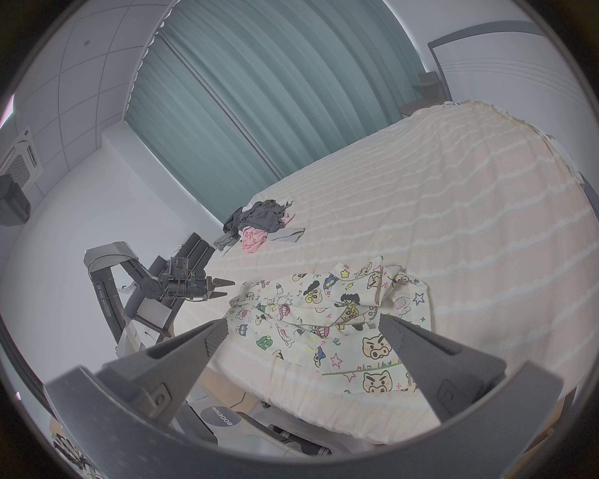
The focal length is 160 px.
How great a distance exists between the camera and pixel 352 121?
1.180 metres

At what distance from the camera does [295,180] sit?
4.028 ft

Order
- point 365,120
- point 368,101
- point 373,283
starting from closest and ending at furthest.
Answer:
point 373,283 → point 368,101 → point 365,120

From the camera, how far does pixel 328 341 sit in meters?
0.273

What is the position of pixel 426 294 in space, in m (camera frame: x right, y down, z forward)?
(0.233, 0.101, 0.240)

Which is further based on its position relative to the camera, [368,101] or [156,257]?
[156,257]

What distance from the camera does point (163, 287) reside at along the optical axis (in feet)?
1.214

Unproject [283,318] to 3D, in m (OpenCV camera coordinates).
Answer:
(-0.042, 0.208, 0.398)

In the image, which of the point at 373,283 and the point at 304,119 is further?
the point at 304,119

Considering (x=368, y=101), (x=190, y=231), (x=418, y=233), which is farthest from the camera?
(x=190, y=231)

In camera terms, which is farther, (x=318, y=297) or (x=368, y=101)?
(x=368, y=101)

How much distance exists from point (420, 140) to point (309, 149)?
45.58 inches

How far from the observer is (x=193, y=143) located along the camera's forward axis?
5.432 ft

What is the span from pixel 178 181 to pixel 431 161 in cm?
309.8

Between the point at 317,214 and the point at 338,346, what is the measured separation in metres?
0.513

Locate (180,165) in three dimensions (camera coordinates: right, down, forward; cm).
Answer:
(-177.6, -110.8, 194.2)

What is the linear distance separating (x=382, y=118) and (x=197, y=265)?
2.931 meters

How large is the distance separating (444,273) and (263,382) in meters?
0.465

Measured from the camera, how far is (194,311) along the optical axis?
2.476ft

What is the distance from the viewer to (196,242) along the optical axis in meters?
2.353

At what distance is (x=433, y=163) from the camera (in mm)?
410

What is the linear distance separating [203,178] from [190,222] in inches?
30.01

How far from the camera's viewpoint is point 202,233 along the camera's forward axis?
2.463 m
